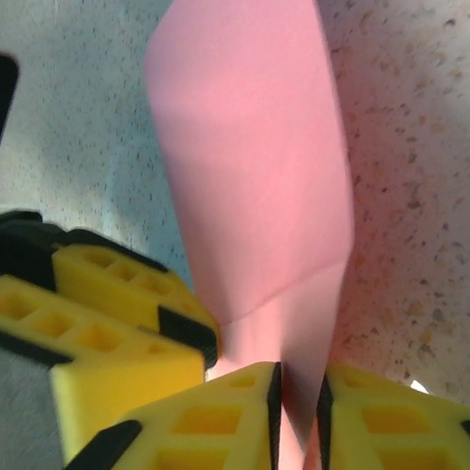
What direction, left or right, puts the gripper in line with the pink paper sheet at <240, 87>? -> left
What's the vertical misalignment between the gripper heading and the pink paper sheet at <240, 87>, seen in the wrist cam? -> up by 6 centimeters
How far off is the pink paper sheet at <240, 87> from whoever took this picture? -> 13 centimeters
